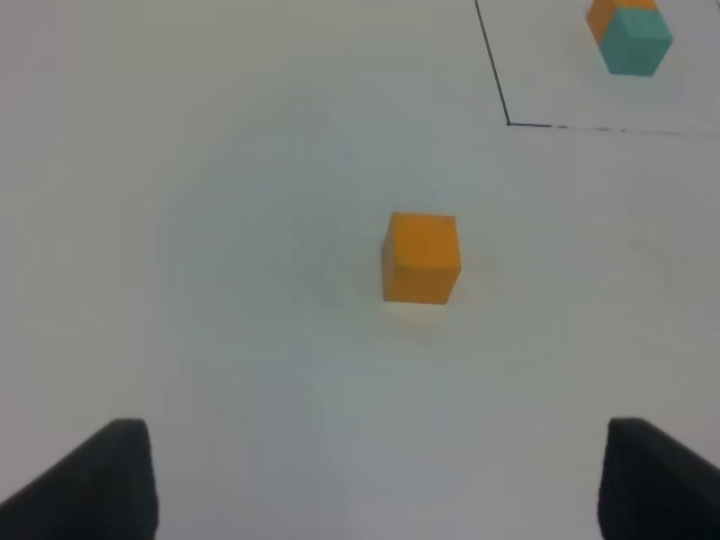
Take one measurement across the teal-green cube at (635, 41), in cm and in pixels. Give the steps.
Physical size ≈ 5.5 cm
Endpoints: (602, 39), (670, 44)
Size in the image = √((670 − 602)² + (44 − 39)²) = 68 px
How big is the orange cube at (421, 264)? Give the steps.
Physical size ≈ 5.2 cm
Endpoints: (419, 301), (424, 215)
Size in the image = √((424 − 419)² + (301 − 215)²) = 86 px
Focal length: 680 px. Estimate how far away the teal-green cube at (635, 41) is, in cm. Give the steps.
Depth = focal length × physical size / size in the image = 680 × 5.5 / 68 = 55.0 cm
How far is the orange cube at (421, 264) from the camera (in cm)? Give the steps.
Depth = focal length × physical size / size in the image = 680 × 5.2 / 86 = 41.1 cm
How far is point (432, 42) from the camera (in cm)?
58.0
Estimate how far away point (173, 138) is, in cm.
47.5
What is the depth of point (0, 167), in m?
0.44
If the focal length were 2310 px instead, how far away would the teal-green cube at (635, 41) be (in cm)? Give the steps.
Depth = focal length × physical size / size in the image = 2310 × 5.5 / 68 = 186.8 cm
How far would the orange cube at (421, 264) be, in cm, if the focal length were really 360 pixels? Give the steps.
Depth = focal length × physical size / size in the image = 360 × 5.2 / 86 = 21.8 cm
